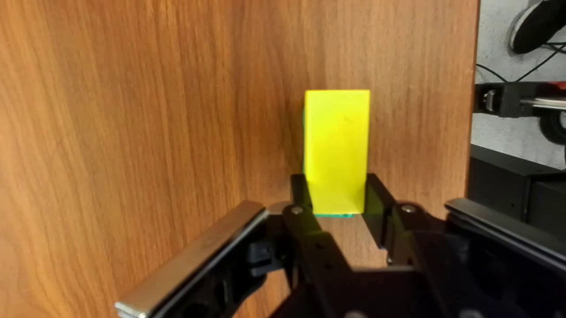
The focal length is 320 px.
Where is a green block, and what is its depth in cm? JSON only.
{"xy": [334, 212], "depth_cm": 15.9}
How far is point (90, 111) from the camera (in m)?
0.195
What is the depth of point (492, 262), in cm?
10.9
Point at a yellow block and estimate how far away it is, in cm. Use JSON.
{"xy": [337, 141], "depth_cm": 15.1}
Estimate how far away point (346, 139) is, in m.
0.151
